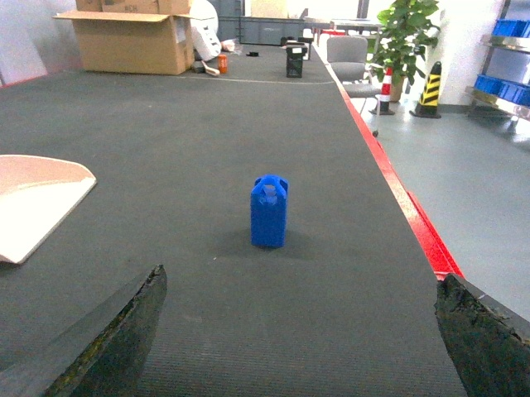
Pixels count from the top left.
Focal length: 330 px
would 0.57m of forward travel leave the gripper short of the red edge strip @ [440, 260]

no

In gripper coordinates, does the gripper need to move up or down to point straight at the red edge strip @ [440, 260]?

down

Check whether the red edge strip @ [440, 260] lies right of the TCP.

yes

